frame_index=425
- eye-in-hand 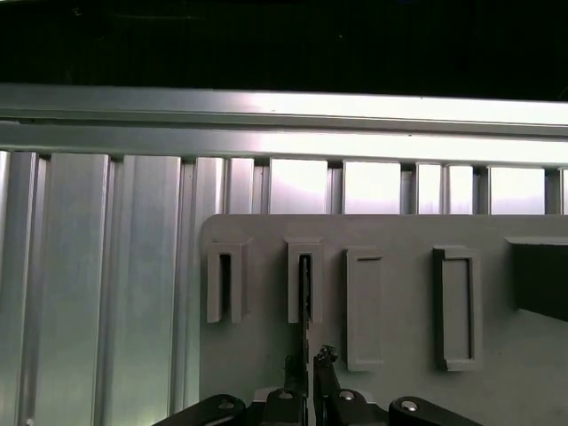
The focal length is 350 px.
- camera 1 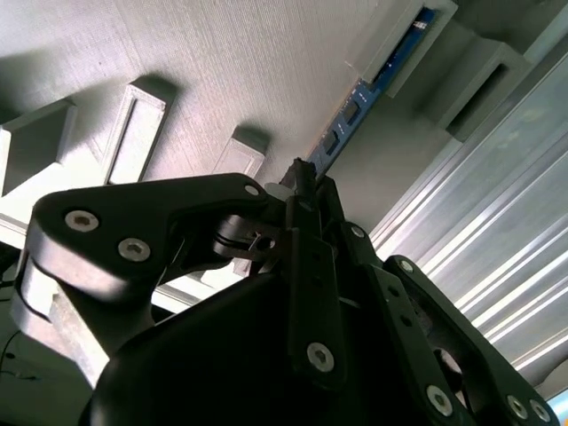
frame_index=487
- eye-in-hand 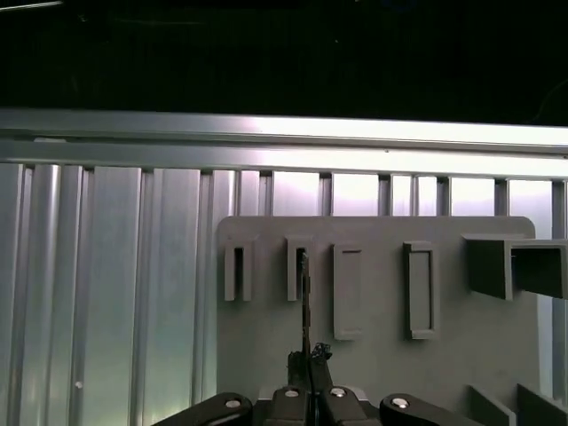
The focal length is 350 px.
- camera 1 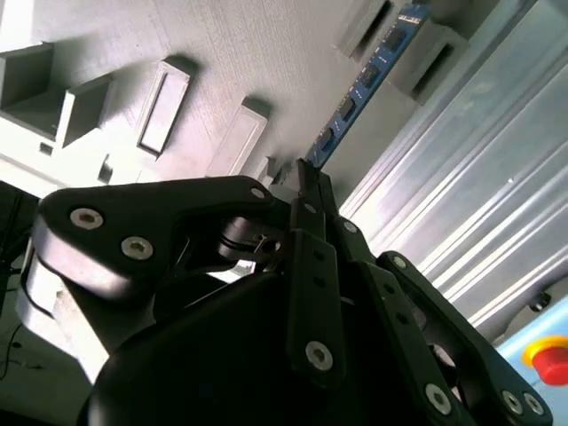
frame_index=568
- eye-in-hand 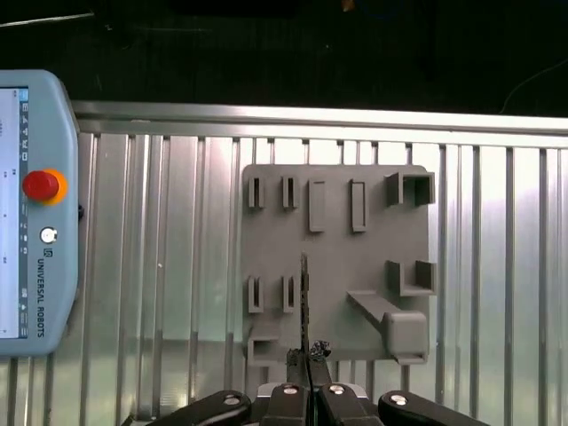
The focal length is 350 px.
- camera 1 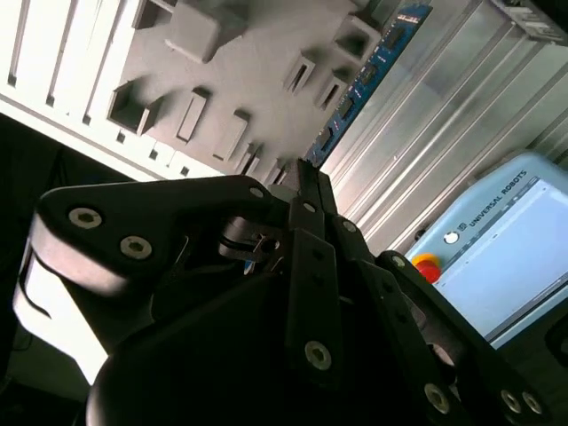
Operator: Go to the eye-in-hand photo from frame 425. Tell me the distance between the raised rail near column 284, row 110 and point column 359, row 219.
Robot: 7.1 centimeters
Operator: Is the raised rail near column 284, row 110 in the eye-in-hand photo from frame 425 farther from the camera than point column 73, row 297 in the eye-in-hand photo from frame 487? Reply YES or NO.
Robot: NO
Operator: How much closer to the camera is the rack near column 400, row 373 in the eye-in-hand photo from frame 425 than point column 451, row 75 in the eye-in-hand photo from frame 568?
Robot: 105.1 centimeters
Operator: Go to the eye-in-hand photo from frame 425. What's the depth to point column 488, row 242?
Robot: 18.2 centimeters
